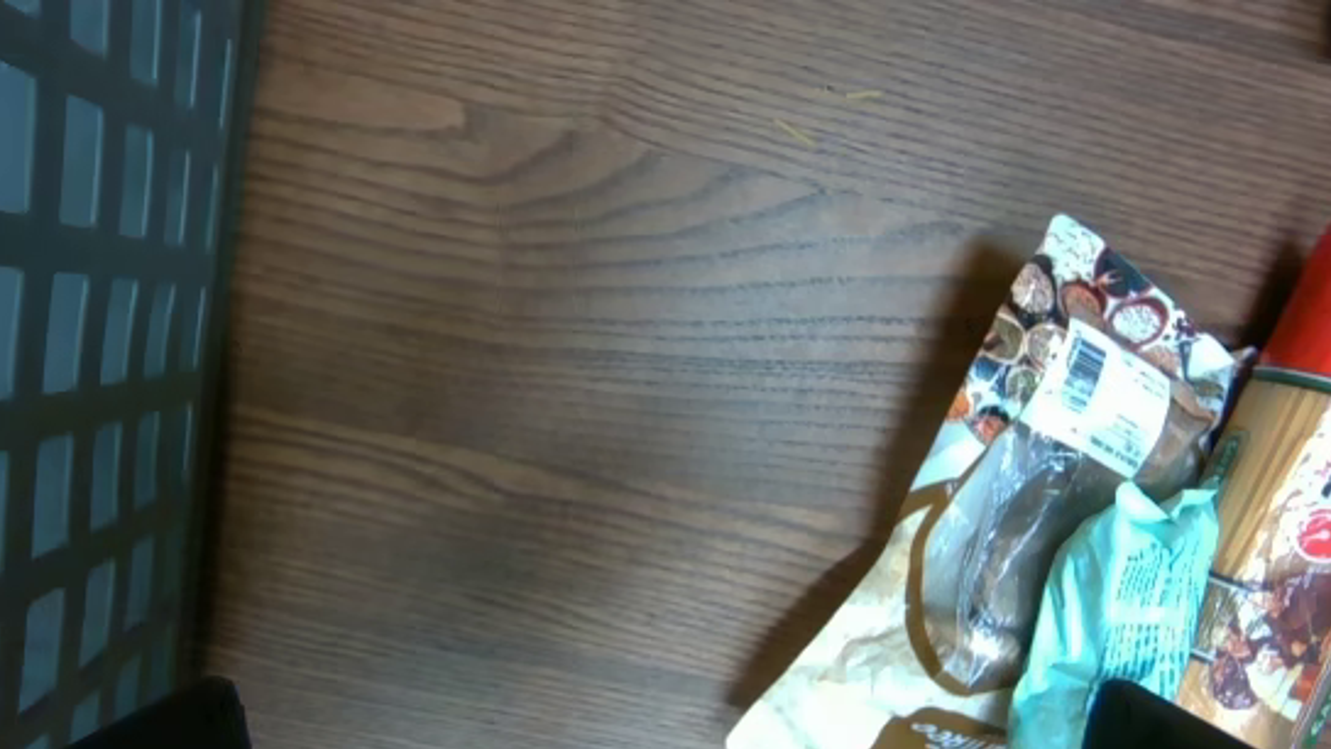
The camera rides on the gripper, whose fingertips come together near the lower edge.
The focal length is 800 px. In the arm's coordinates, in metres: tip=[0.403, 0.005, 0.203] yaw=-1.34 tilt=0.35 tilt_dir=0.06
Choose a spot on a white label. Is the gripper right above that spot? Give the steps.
White label: at (1099, 402)
Where the gripper would land: (619, 471)
Error right in the image: about 0.163 m
Error up in the image: about 0.029 m
Image right, in the arm's axes = (cos(yaw), sin(yaw)) = (cos(-1.34), sin(-1.34)) = (0.229, -0.973)
Image up, in the arm's axes = (-sin(yaw), cos(yaw)) = (0.973, 0.229)
Move = error right * image right + error up * image up = 0.163 * (0.229, -0.973) + 0.029 * (0.973, 0.229) = (0.066, -0.152) m
New position = tip + move = (0.403, 0.005) + (0.066, -0.152) = (0.469, -0.147) m
Length of the move = sqrt(0.066^2 + (-0.152)^2) = 0.166 m
Lined up (within 0.02 m)? 0.166 >= 0.02, so no
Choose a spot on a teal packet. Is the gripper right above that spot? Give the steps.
Teal packet: at (1131, 564)
Where the gripper would land: (619, 471)
Error right in the image: about 0.170 m
Error up in the image: about -0.024 m
Image right, in the arm's axes = (cos(yaw), sin(yaw)) = (cos(-1.34), sin(-1.34)) = (0.229, -0.973)
Image up, in the arm's axes = (-sin(yaw), cos(yaw)) = (0.973, 0.229)
Move = error right * image right + error up * image up = 0.170 * (0.229, -0.973) + (-0.024) * (0.973, 0.229) = (0.016, -0.171) m
New position = tip + move = (0.403, 0.005) + (0.016, -0.171) = (0.419, -0.166) m
Length of the move = sqrt(0.016^2 + (-0.171)^2) = 0.172 m
Lined up (within 0.02 m)? 0.172 >= 0.02, so no
